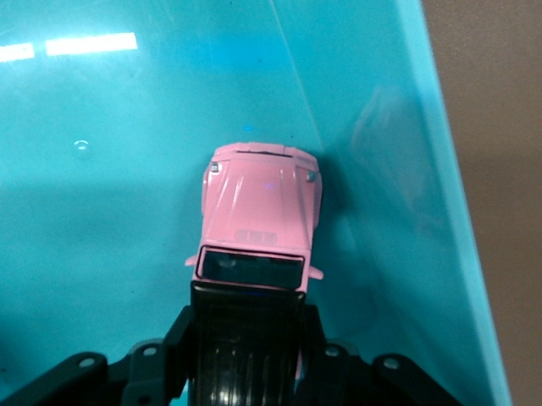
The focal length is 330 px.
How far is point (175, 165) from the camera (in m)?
0.158
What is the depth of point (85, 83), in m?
0.147
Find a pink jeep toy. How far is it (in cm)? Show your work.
Position in the image: (262, 188)
Edge pixels: (252, 286), (267, 143)
Size in the image = √((267 - 252)² + (286 - 143)²) = 144 px
True size ≈ 5.8 cm
Depth = focal length × true size / size in the image = 330 × 5.8 / 144 = 13.3 cm
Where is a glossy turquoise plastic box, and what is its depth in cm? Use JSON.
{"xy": [115, 120], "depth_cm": 15.1}
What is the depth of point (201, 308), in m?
0.122
